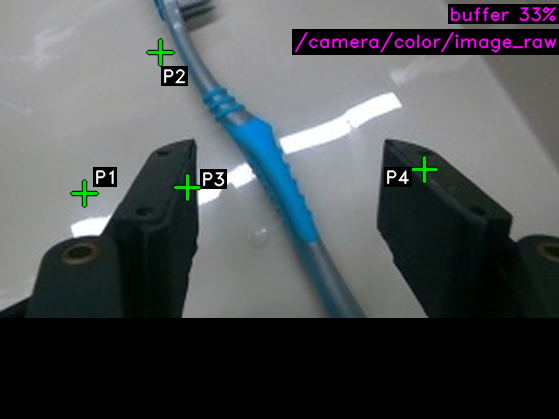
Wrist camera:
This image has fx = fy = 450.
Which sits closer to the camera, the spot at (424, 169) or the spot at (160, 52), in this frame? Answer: the spot at (424, 169)
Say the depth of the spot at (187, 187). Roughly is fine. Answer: 4 inches, roughly.
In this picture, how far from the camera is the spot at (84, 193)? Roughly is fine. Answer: I'd say 5 inches.
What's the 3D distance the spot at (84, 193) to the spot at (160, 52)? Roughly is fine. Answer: It comes to 2 inches.
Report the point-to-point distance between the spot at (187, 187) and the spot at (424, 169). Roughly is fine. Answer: roughly 2 inches
